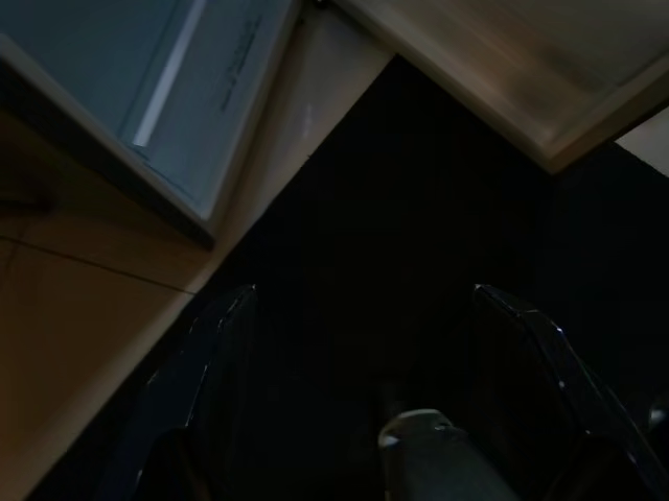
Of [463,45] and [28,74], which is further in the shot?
[463,45]

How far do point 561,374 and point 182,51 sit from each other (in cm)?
44.3

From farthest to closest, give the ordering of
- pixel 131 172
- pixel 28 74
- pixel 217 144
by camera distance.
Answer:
pixel 217 144
pixel 131 172
pixel 28 74

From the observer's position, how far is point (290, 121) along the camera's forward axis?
0.690 meters

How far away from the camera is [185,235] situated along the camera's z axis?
0.522 m

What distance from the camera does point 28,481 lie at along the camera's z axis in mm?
582

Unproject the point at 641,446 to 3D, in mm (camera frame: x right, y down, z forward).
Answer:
(44, 28, 60)

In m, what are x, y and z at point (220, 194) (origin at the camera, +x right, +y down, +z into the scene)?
(-0.170, -0.082, 0.591)

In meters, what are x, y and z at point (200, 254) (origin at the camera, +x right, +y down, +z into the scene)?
(-0.215, 0.004, 0.641)

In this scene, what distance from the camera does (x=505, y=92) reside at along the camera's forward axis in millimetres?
596

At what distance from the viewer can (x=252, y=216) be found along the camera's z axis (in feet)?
2.143

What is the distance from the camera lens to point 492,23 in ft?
1.723

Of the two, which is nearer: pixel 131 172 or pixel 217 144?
pixel 131 172

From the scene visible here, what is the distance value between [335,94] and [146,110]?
382mm

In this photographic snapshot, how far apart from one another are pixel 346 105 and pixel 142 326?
18.86 inches

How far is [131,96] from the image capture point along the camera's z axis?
1.294ft

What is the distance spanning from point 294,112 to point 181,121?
26.9 cm

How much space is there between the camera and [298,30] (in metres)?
0.728

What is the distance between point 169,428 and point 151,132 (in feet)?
1.276

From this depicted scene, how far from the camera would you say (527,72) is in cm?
54.7

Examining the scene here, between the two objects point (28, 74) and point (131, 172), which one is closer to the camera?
point (28, 74)

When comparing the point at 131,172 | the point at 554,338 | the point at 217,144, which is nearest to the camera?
the point at 554,338

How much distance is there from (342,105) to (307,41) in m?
0.142
